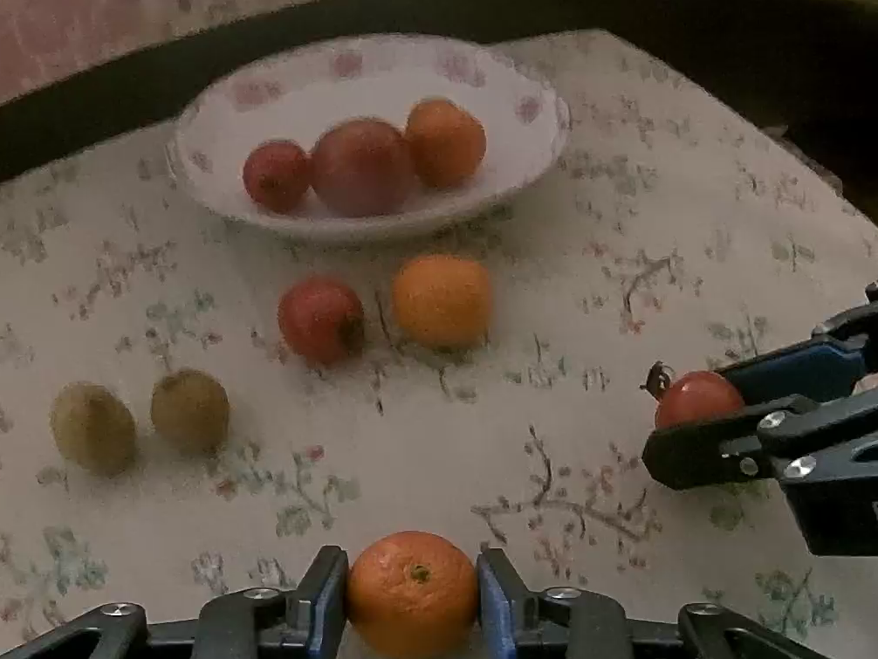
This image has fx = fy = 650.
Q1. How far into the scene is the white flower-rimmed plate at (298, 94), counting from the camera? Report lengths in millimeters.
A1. Relative to the camera, the white flower-rimmed plate at (298, 94) sits at a depth of 318 millimeters.

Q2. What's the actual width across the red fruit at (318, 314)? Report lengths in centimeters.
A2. To grasp the red fruit at (318, 314), the gripper must open about 2.8 centimeters.

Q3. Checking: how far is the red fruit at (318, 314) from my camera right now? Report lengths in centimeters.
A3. The distance from the camera to the red fruit at (318, 314) is 21.0 centimeters.

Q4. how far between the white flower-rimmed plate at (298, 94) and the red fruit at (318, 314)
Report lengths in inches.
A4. The straight-line distance between the white flower-rimmed plate at (298, 94) and the red fruit at (318, 314) is 7.0 inches.

